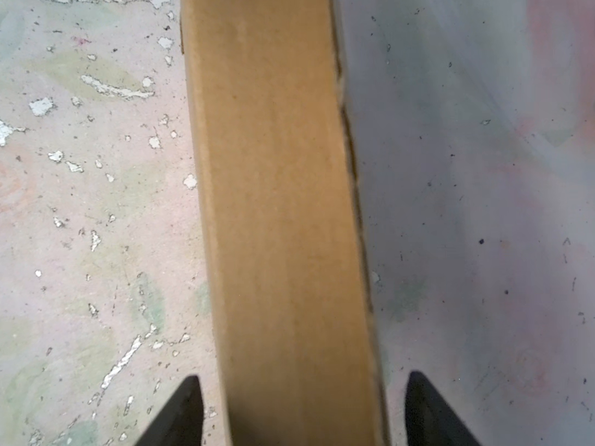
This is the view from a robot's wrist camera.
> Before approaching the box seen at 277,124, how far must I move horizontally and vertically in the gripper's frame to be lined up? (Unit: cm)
Go 0.4 centimeters left and 5.8 centimeters up.
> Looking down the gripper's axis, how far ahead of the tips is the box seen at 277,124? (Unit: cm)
Looks like 2.5 centimeters.
